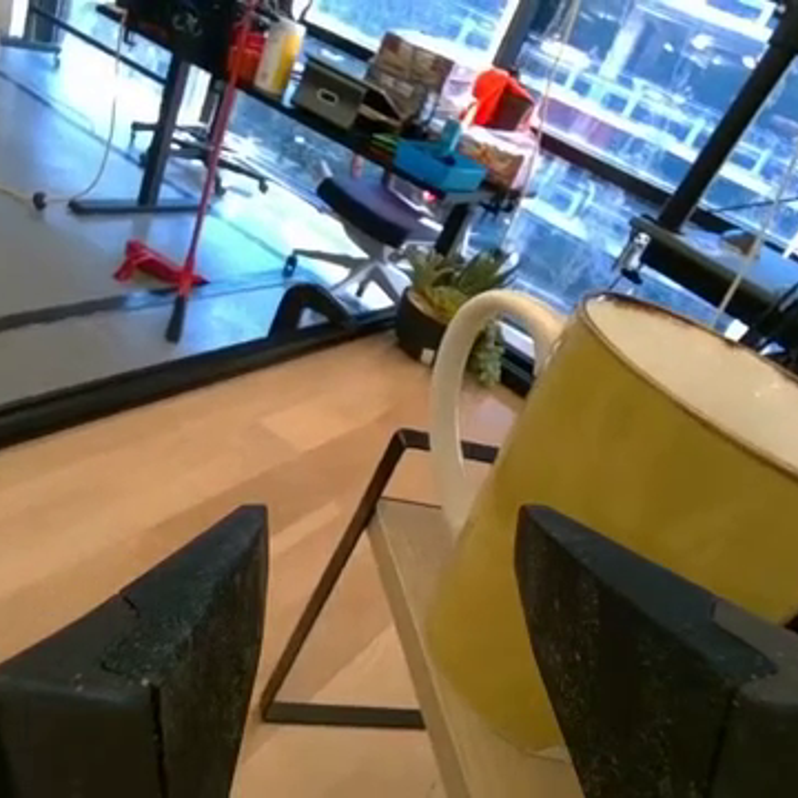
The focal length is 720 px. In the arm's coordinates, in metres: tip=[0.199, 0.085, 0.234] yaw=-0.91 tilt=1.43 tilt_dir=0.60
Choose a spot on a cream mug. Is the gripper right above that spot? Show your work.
Cream mug: at (672, 510)
Going straight down, the gripper lands: below the image
Error right in the image ≈ 0.073 m
Error up in the image ≈ 0.041 m
Image right, in the arm's axes = (cos(yaw), sin(yaw)) = (cos(-0.91), sin(-0.91)) = (0.614, -0.790)
Image up, in the arm's axes = (-sin(yaw), cos(yaw)) = (0.790, 0.614)
Move = error right · image right + error up · image up = 0.073 · (0.614, -0.790) + 0.041 · (0.790, 0.614) = (0.077, -0.032) m
Goal = tip + move = (0.199, 0.085) + (0.077, -0.032) = (0.276, 0.053) m
Distance to move = √(0.077² + (-0.032)²) = 0.083 m
Lined up (within 0.02 m)? 0.083 ≥ 0.02, so no
